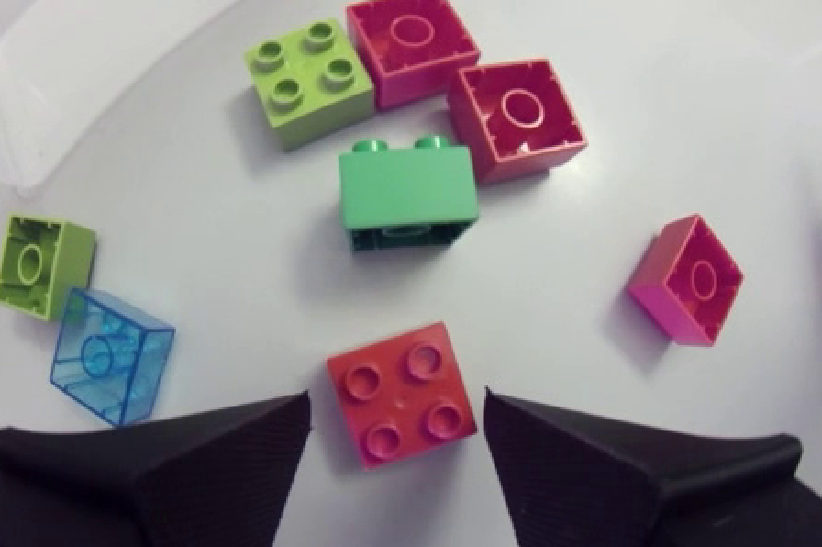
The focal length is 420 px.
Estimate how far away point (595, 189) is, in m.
0.13
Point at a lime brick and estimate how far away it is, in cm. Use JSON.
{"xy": [312, 78], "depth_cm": 10.7}
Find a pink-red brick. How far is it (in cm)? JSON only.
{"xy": [687, 278], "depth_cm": 11.2}
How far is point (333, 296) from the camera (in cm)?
12.3
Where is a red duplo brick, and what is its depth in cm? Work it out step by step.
Position in the image: (404, 393)
Opposite edges: (343, 415), (462, 377)
Size in the image = √((462 − 343)² + (415 − 377)²) = 125 px
Physical size ≈ 3.2 cm
Depth = focal length × physical size ÷ size in the image = 420 × 3.2 ÷ 125 = 10.8 cm
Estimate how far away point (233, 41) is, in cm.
12.6
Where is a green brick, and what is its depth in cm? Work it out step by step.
Position in the image: (408, 186)
Opposite edges: (341, 198), (476, 187)
Size in the image = √((476 − 341)² + (198 − 187)²) = 135 px
Physical size ≈ 3.2 cm
Depth = focal length × physical size ÷ size in the image = 420 × 3.2 ÷ 135 = 10.0 cm
